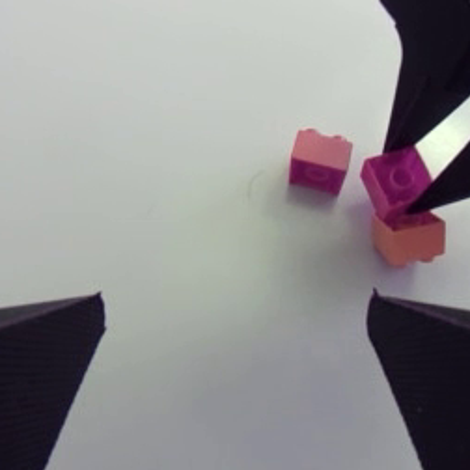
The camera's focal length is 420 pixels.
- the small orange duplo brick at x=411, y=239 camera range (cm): 20.0
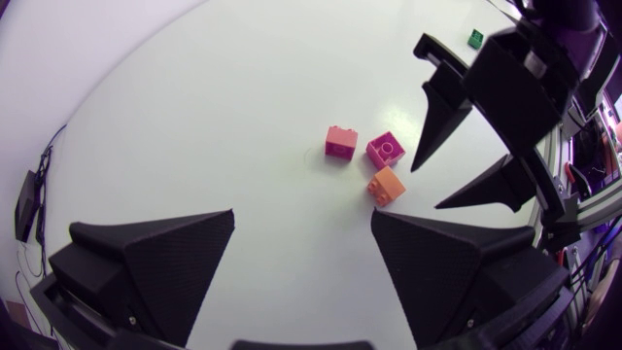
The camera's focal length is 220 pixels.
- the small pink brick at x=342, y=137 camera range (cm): 22.5
